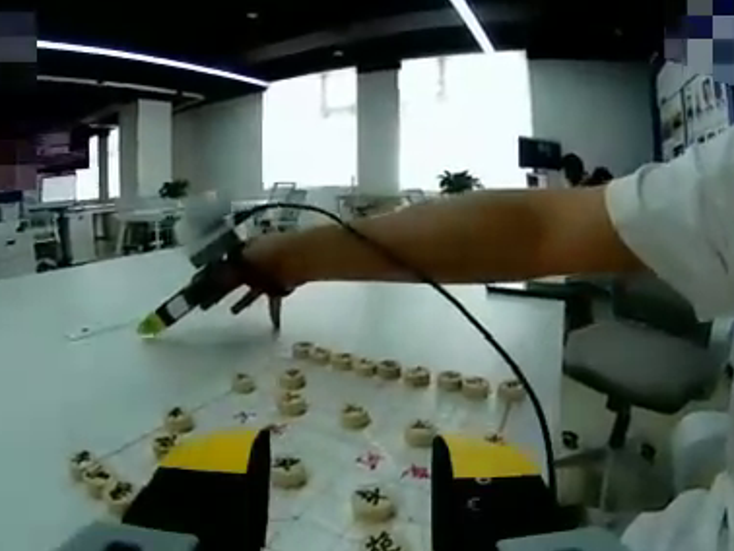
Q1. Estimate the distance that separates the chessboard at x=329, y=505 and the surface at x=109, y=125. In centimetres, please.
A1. 734

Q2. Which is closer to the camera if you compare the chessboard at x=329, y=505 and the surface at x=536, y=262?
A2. chessboard at x=329, y=505

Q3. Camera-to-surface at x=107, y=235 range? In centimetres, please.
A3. 484

